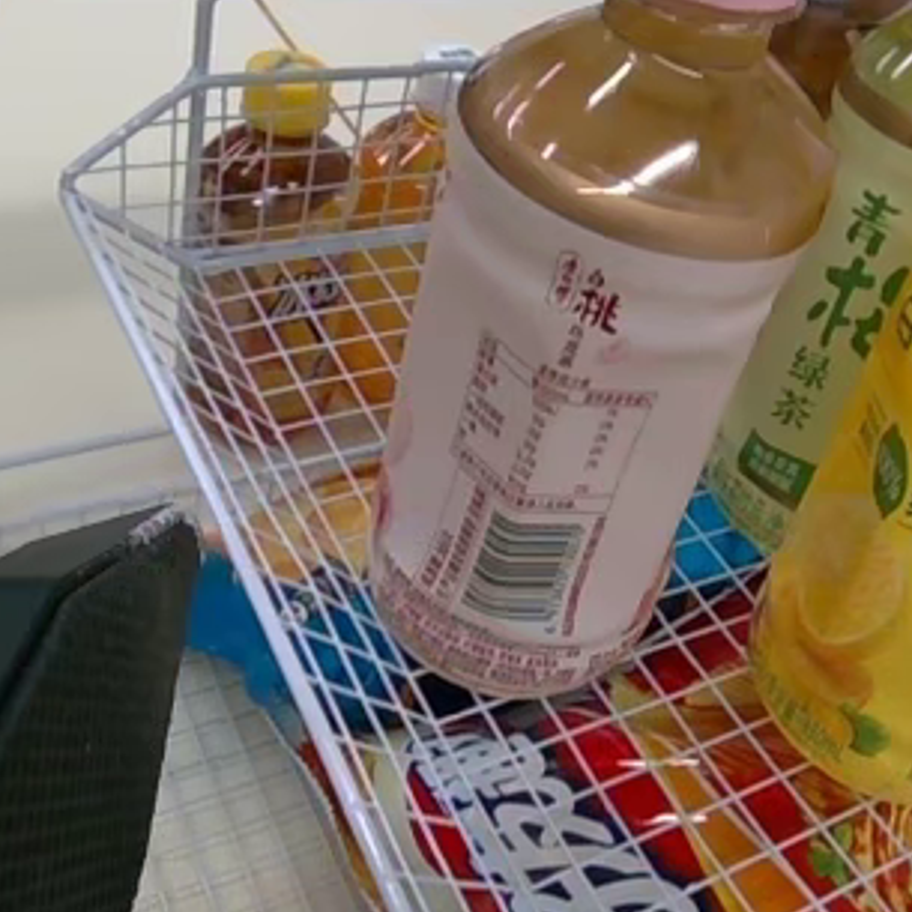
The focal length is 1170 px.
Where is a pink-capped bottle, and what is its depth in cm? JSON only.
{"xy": [638, 159], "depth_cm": 17.5}
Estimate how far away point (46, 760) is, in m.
0.070
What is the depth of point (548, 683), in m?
0.237
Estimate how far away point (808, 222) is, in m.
0.187
